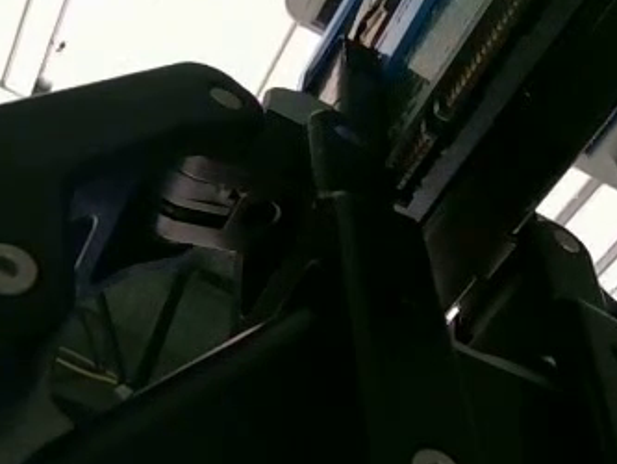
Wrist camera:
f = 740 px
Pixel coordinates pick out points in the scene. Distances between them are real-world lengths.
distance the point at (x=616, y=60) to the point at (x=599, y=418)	1.9 in
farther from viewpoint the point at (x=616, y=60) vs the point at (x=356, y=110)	The point at (x=356, y=110)
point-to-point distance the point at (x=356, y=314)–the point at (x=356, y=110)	2.4 in
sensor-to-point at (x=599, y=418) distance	3.3 in
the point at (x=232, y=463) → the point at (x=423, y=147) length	2.4 in
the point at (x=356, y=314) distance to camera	3.1 in
